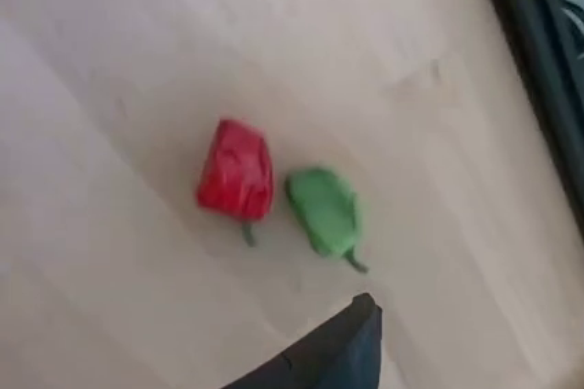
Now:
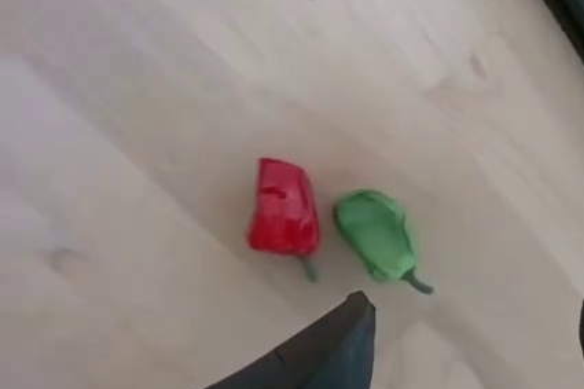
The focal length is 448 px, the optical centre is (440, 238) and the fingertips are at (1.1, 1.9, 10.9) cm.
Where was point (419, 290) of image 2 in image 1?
[355, 269]
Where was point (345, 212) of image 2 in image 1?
[298, 186]
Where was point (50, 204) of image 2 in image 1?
out of view
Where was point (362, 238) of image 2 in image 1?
[311, 213]
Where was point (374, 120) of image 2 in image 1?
[337, 103]
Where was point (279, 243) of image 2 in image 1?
[230, 206]
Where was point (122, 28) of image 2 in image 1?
out of view
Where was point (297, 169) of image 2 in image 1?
[259, 136]
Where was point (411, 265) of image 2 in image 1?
[352, 245]
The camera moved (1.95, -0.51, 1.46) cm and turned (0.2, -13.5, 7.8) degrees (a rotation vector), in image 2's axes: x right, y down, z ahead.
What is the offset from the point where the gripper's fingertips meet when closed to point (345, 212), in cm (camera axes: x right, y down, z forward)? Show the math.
Same point in image 1: (298, 186)
Lens distortion: small
Corrected for the turn = (298, 186) rotated by (-0.2, 13.5, -7.8) degrees = (402, 202)
Disparity in x = 402 - 345 = 57 px
Pixels from centre = 402 - 440 = -38 px
Depth = (focal length * move right - pixels from centre * move ahead) / disparity = (448 * 1.95 - (-38) * 1.46) / 57 = (873.6 - (-55.48)) / 57 = 929.08 / 57 = 16.3 cm
Right of the camera = (x - centre x) * depth / focal length = (345 - 440) * 16.3 / 448 = -3.5 cm
Down from the camera = (y - centre y) * depth / focal length = (212 - 238) * 16.3 / 448 = -0.9 cm
Offset = (right, down, depth) - fingertips = (-3.5, -0.9, 16.3) - (1.1, 1.9, 10.9) = (-4.6, -2.8, 5.4) cm
If I closed now, would that point be between the fingertips? no
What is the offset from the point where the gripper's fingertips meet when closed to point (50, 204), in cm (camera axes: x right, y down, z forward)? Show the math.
Same point in image 1: out of view, so can't triangulate
Estimated depth: about 15.2 cm
Right of the camera: about -13.4 cm
Down from the camera: about -1.2 cm
Offset = (right, down, depth) - fingertips = (-13.4, -1.2, 15.2) - (1.1, 1.9, 10.9) = (-14.5, -3.1, 4.3) cm
If I closed now, would that point be between the fingertips? no
